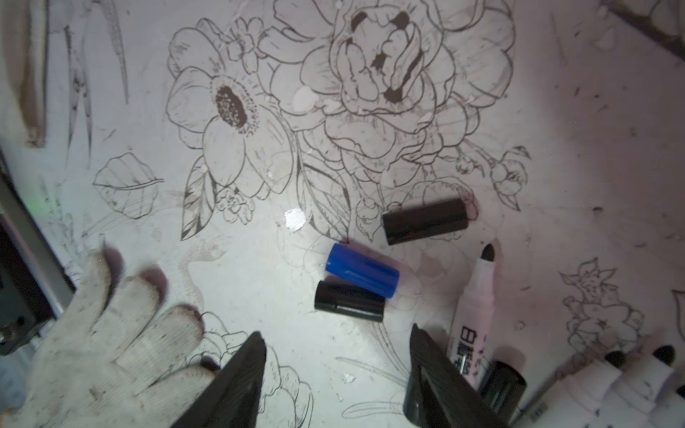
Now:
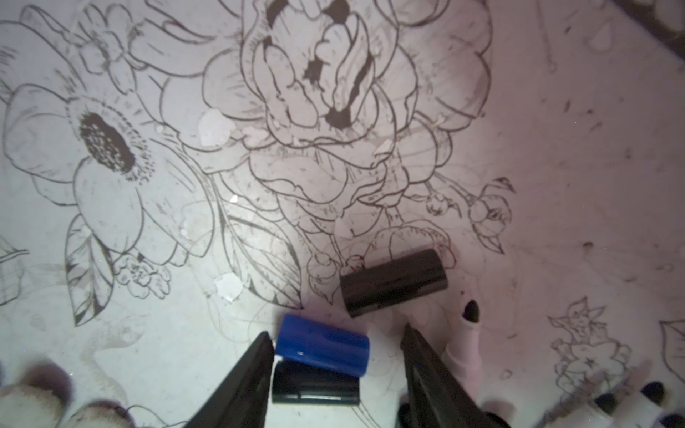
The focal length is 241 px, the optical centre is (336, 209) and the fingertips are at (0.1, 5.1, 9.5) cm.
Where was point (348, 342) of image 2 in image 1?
[382, 270]
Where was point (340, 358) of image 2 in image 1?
[374, 278]
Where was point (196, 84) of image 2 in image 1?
[297, 68]
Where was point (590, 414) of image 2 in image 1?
[598, 367]
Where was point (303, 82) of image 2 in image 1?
[371, 69]
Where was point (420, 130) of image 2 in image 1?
[454, 105]
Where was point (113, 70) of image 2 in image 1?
[245, 58]
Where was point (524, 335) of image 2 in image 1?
[537, 288]
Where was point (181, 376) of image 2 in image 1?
[247, 291]
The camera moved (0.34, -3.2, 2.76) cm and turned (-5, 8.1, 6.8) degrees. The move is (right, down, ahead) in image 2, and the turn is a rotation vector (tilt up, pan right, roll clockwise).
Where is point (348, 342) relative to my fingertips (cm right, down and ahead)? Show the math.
Same point in image 1: (382, 270)
Lens distortion: small
With the camera's turn undone = (382, 270) rotated by (5, -8.1, -6.8) degrees = (352, 244)
Disparity in y = 244 - 342 = -98 px
Pixels from centre = 244 - 209 = 35 px
Depth = (focal length * move down - pixels from centre * move ahead) / disparity = (241 * (-3.2) - 35 * 2.76) / (-98) = (-771.2 - 96.6) / (-98) = -867.8 / (-98) = 8.9 cm
Right of the camera: about 0.5 cm
Down from the camera: about 4.6 cm
Offset = (right, down, depth) - fingertips = (0.5, 4.6, 8.9) - (0.1, 5.1, 9.5) = (0.4, -0.5, -0.6) cm
Is that point where the fingertips would close? yes
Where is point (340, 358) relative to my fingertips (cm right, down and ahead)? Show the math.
Same point in image 1: (374, 278)
Lens distortion: small
With the camera's turn undone = (374, 278) rotated by (5, -8.1, -6.8) degrees = (346, 252)
Disparity in y = 252 - 358 = -106 px
Pixels from centre = 252 - 209 = 43 px
Depth = (focal length * move down - pixels from centre * move ahead) / disparity = (241 * (-3.2) - 43 * 2.76) / (-106) = (-771.2 - 118.68) / (-106) = -889.88 / (-106) = 8.4 cm
Right of the camera: about 0.1 cm
Down from the camera: about 4.8 cm
Offset = (right, down, depth) - fingertips = (0.1, 4.8, 8.4) - (0.1, 5.1, 9.5) = (0.0, -0.3, -1.1) cm
Is that point where the fingertips would close? yes
